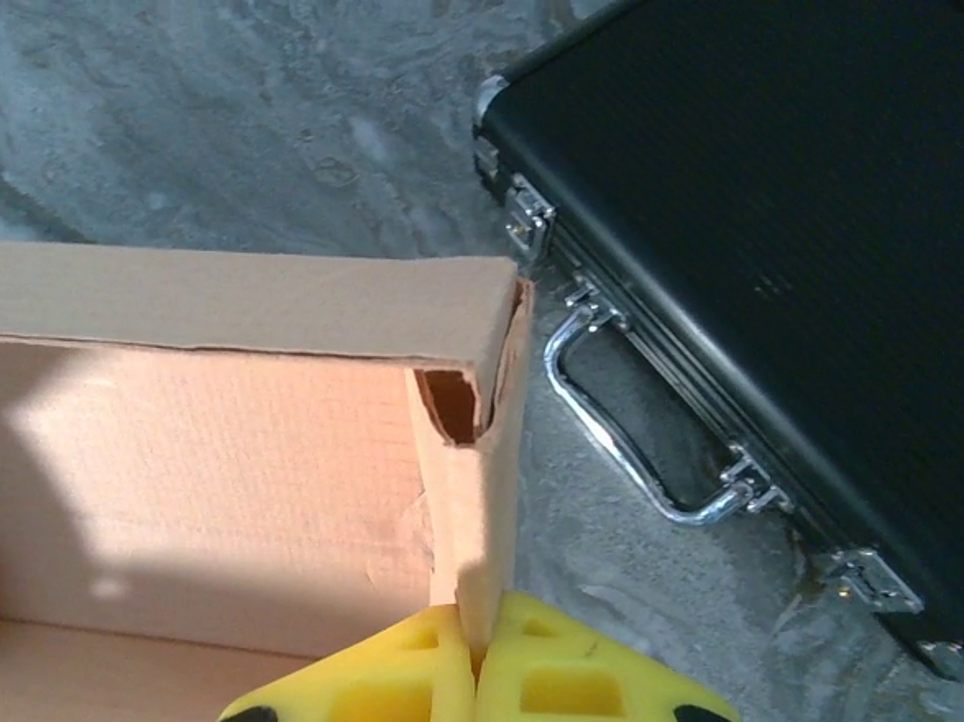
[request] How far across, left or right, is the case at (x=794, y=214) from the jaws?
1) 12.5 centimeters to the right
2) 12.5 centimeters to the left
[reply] 1) 12.5 centimeters to the right
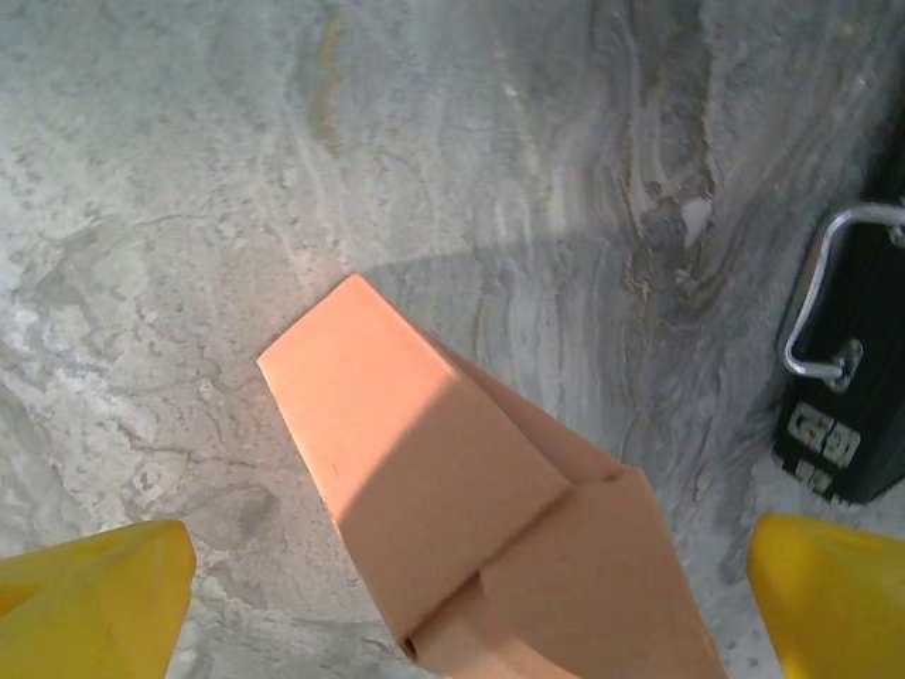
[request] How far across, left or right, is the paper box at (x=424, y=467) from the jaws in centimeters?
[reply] 0.8 centimeters to the left
